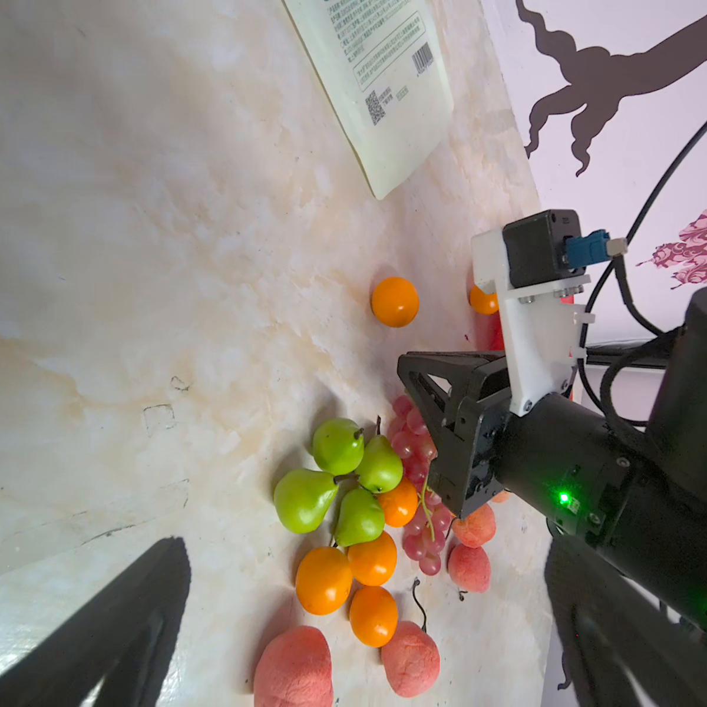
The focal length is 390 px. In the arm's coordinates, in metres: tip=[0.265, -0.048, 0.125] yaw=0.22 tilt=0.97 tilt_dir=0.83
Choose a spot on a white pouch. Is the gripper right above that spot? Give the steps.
White pouch: at (372, 42)
Spot straight below the gripper: (150, 470)
Error right in the picture: about 0.126 m
Error up in the picture: about 0.234 m
Picture right, in the arm's axes = (cos(yaw), sin(yaw)) = (cos(0.22), sin(0.22)) = (0.976, 0.218)
Picture up, in the arm's axes = (-sin(yaw), cos(yaw)) = (-0.218, 0.976)
Move = error right * picture right + error up * picture up = 0.126 * (0.976, 0.218) + 0.234 * (-0.218, 0.976) = (0.072, 0.256) m
Target = tip + move = (0.265, -0.048) + (0.072, 0.256) = (0.337, 0.208) m
Length of the move = sqrt(0.072^2 + 0.256^2) = 0.266 m
Lined up (within 0.02 m)? 0.266 >= 0.02, so no
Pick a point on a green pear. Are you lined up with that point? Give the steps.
Green pear: at (305, 494)
Spot straight below the gripper: (150, 470)
Error right in the picture: about 0.067 m
Error up in the picture: about -0.022 m
Picture right, in the arm's axes = (cos(yaw), sin(yaw)) = (cos(0.22), sin(0.22)) = (0.976, 0.218)
Picture up, in the arm's axes = (-sin(yaw), cos(yaw)) = (-0.218, 0.976)
Move = error right * picture right + error up * picture up = 0.067 * (0.976, 0.218) + (-0.022) * (-0.218, 0.976) = (0.070, -0.007) m
Target = tip + move = (0.265, -0.048) + (0.070, -0.007) = (0.335, -0.055) m
Length of the move = sqrt(0.070^2 + (-0.007)^2) = 0.070 m
Lined up (within 0.02 m)? 0.070 >= 0.02, so no
